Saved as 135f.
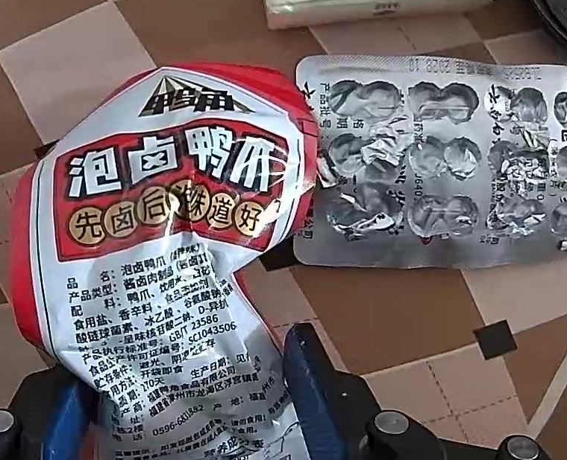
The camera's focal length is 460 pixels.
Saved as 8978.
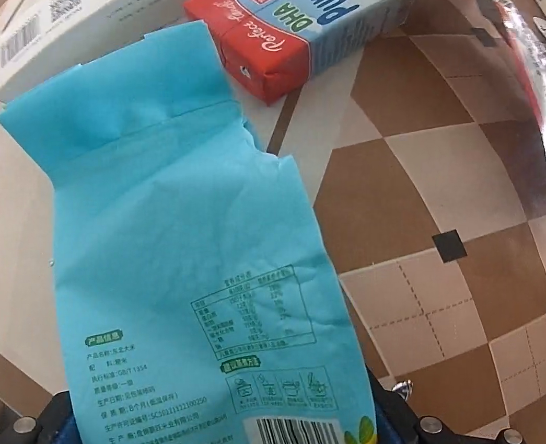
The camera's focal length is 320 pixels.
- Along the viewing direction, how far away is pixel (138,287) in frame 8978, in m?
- Estimated at 0.080 m.
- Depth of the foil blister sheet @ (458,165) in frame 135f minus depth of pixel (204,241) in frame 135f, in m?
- That's about 0.042 m.
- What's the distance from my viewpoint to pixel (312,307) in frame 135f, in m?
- 0.159 m or so.
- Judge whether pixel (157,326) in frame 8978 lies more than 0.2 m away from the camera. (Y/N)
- N
